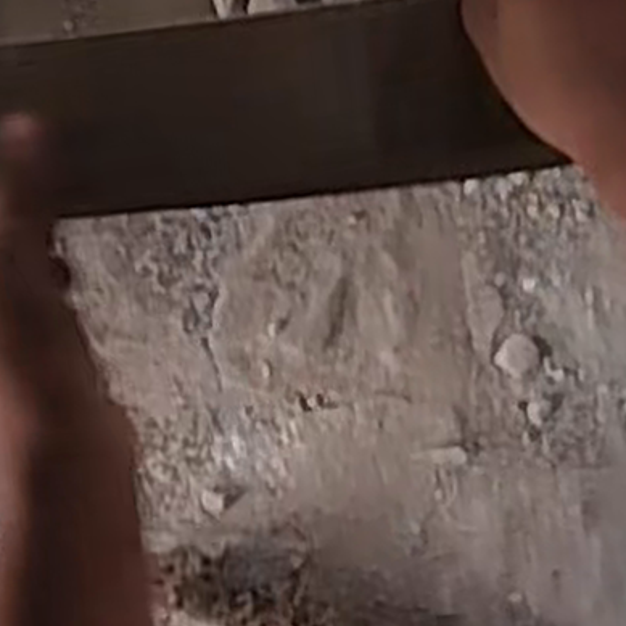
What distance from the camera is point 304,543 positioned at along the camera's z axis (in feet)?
2.303

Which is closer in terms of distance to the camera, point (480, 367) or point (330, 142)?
point (330, 142)

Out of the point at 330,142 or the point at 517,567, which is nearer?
the point at 330,142

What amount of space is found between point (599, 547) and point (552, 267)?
0.499 ft

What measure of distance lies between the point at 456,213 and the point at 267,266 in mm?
105

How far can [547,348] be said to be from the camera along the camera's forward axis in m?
0.710

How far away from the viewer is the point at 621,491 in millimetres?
689

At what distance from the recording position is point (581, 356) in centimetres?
70.8

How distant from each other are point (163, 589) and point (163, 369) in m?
0.124

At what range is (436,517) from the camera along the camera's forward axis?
2.286 feet

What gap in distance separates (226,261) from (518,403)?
0.582 feet

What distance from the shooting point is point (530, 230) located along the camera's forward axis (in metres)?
0.722

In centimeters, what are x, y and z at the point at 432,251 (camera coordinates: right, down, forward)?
(6.4, -3.2, 71.8)

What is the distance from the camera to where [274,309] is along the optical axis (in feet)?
2.321

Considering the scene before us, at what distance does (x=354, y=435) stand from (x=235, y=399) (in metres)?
0.069

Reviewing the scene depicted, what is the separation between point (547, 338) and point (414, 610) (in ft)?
0.535

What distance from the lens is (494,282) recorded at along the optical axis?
2.353 ft

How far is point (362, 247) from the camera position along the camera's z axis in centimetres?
71.2

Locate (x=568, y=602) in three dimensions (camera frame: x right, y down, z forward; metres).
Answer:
(0.136, 0.154, 0.683)

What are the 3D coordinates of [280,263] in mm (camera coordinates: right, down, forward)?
(-18, -27, 717)

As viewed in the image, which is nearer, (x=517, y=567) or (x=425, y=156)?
(x=425, y=156)
